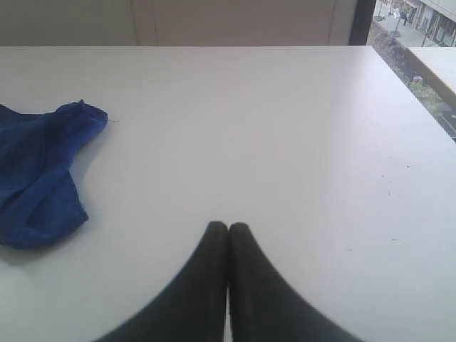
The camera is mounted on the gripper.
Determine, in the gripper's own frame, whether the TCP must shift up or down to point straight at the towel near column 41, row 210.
down
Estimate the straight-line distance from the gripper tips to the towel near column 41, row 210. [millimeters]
274 millimeters
